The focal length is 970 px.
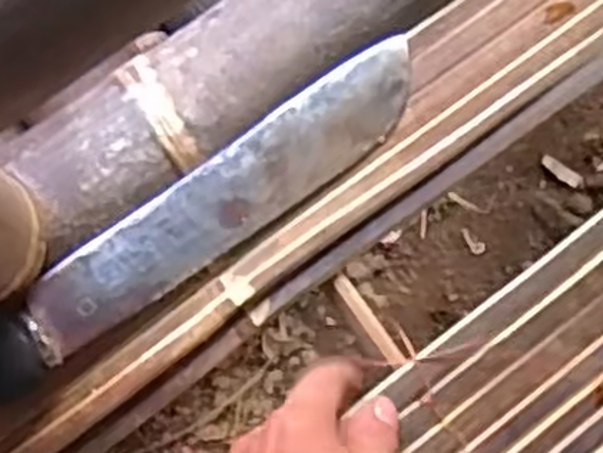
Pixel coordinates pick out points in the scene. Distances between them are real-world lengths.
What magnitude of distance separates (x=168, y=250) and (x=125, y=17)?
0.737 ft

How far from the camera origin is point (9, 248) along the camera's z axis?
36.8 centimetres

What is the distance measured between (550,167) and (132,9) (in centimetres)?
63.9

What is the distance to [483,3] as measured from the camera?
473mm

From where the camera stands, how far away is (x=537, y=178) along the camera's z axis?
0.803 m

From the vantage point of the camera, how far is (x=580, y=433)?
1.479 ft

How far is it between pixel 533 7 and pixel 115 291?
0.245 meters

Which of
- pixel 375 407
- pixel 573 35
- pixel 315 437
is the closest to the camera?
pixel 315 437

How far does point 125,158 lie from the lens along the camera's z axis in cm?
42.8

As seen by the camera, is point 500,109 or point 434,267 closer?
point 500,109

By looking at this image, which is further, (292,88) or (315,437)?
(292,88)

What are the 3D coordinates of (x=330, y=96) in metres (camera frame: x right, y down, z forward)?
(0.013, -0.060, 0.450)

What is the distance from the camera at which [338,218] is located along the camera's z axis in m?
0.447

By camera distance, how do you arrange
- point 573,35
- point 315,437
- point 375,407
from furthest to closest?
1. point 573,35
2. point 375,407
3. point 315,437

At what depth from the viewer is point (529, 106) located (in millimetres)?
468

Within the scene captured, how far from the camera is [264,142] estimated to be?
44.0 cm

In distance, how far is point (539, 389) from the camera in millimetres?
453

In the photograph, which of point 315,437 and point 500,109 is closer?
point 315,437

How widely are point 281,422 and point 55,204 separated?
13.8 centimetres

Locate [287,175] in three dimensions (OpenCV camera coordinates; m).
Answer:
(-0.007, -0.023, 0.441)

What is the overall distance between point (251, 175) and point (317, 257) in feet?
0.159

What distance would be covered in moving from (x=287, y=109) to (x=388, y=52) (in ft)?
0.188

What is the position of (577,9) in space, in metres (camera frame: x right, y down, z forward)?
(0.137, -0.107, 0.480)
